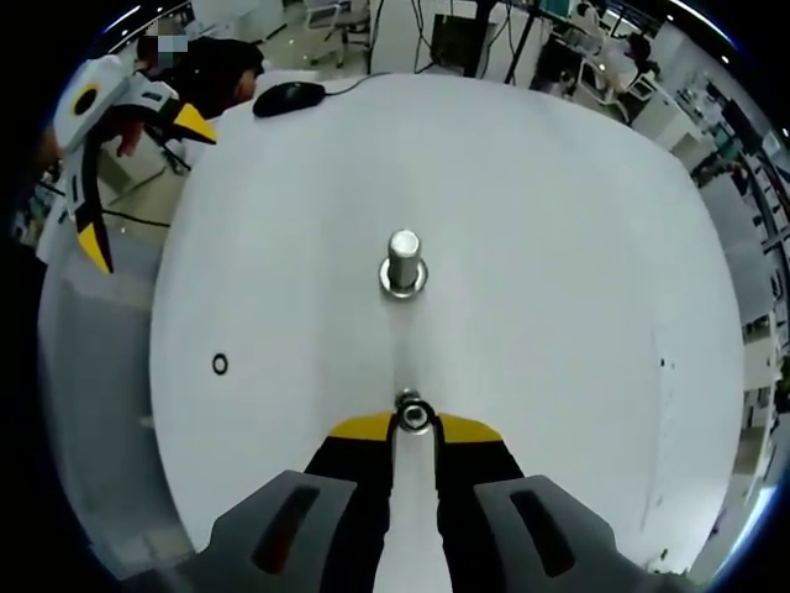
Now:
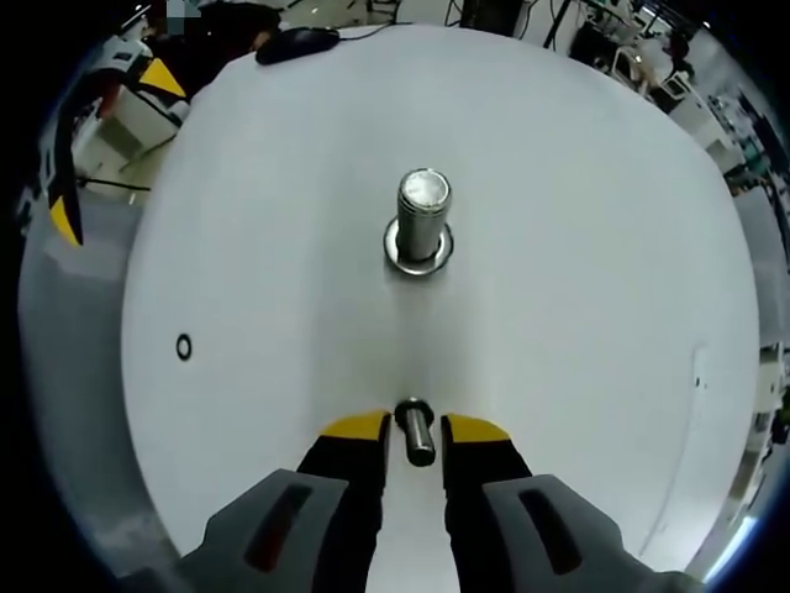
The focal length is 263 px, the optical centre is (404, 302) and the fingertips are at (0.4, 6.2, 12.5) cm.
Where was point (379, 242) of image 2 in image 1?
[374, 274]
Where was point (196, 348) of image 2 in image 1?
[231, 365]
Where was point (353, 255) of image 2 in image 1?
[355, 285]
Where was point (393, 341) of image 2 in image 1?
[388, 352]
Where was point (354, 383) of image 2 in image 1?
[356, 389]
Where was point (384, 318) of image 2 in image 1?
[380, 334]
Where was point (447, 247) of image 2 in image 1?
[423, 275]
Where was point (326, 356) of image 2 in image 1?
[336, 367]
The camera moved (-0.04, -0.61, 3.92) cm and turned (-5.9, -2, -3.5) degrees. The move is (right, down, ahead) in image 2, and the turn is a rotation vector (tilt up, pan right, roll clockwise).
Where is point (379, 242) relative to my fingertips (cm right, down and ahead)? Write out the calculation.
Same point in image 1: (374, 274)
Lens distortion: small
Corrected for the turn = (374, 274) rotated by (5.9, 2, 3.5) degrees = (385, 245)
Parallax in x = 385 - 379 = 6 px, too small to triangulate
Depth by eye: about 14.7 cm
Right of the camera = (x - centre x) * depth / focal length = (379 - 404) * 14.7 / 263 = -1.4 cm
Down from the camera = (y - centre y) * depth / focal length = (242 - 302) * 14.7 / 263 = -3.4 cm
From the fingertips = (right, down, depth) - fingertips = (-1.4, -3.4, 14.7) - (0.4, 6.2, 12.5) = (-1.8, -9.6, 2.2) cm
Between the fingers? no
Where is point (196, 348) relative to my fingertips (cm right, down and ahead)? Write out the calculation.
Same point in image 1: (231, 365)
Lens distortion: too large to triangulate
Depth by eye: about 13.4 cm
Right of the camera: about -14.0 cm
Down from the camera: about 3.1 cm
From the fingertips = (right, down, depth) - fingertips = (-14.0, 3.1, 13.4) - (0.4, 6.2, 12.5) = (-14.4, -3.1, 0.9) cm
Between the fingers? no
